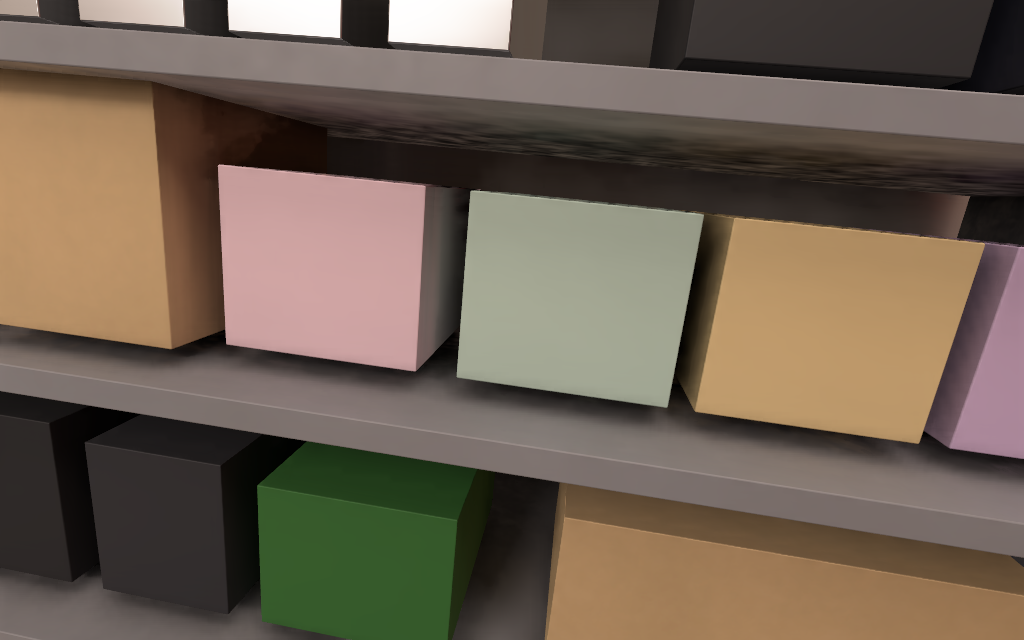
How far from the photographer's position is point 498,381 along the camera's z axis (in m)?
0.599

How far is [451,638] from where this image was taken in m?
0.706

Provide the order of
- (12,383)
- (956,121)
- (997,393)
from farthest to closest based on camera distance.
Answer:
(12,383) > (997,393) > (956,121)

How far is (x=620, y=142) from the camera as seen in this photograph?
25.76 inches

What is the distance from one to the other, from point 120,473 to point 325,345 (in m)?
0.357

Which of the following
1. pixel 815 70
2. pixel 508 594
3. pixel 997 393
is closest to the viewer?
pixel 815 70

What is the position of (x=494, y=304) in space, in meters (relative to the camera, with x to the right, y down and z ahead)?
(-0.020, -0.018, 0.577)

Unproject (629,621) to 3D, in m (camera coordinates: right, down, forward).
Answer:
(0.147, 0.378, 0.630)

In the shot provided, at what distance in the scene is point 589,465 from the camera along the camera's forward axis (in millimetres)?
510

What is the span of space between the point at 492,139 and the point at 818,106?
0.487m

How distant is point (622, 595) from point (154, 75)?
76.6 cm

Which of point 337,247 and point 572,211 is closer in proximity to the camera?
point 572,211

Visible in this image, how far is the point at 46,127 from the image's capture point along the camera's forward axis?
55.7 cm

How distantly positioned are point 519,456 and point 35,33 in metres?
0.624

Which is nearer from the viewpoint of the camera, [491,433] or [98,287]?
[491,433]

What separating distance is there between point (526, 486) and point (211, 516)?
65.4cm

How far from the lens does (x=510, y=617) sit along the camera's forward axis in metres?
0.794

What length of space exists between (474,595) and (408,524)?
0.280 meters

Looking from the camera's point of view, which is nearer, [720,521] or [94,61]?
[94,61]

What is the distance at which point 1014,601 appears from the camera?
556 mm

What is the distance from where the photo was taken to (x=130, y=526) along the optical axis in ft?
2.307

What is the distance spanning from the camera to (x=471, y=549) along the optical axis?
797mm

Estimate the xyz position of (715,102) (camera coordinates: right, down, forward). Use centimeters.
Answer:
(16.9, -18.0, 41.7)
